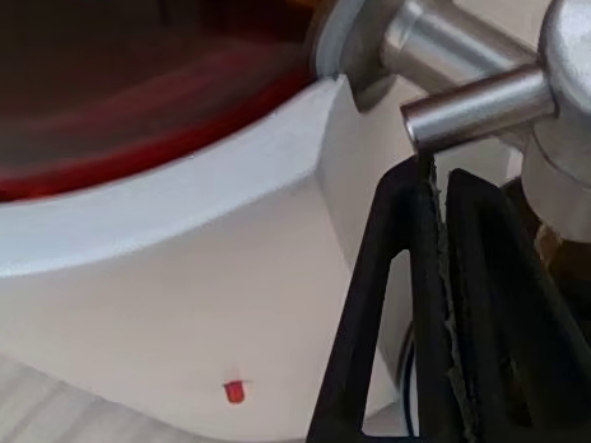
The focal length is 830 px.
What's the distance from my viewpoint to the surface at x=196, y=262?
a: 25.5 centimeters
b: 14.9 centimeters
-> b: 14.9 centimeters
what is distance of the surface at x=303, y=21 to the camera
a: 21.2 centimeters
b: 13.5 centimeters
c: 8.6 centimeters
-> b: 13.5 centimeters
The surface at x=185, y=374 vs the surface at x=452, y=124: is the first one nearer the camera?
a: No
b: Yes
-> a: No
What's the straight distance from the surface at x=303, y=21 over to the surface at x=196, y=262?
a: 9.9 centimeters
b: 2.2 centimeters
c: 1.0 centimeters
d: 4.6 centimeters
-> d: 4.6 centimeters
Say which is nearer to the lens: the surface at x=583, y=196 or the surface at x=33, y=159.
a: the surface at x=33, y=159
b: the surface at x=583, y=196
-> b: the surface at x=583, y=196
i need the depth for the surface at x=307, y=84
a: 14.2 centimeters
b: 24.6 centimeters
-> a: 14.2 centimeters
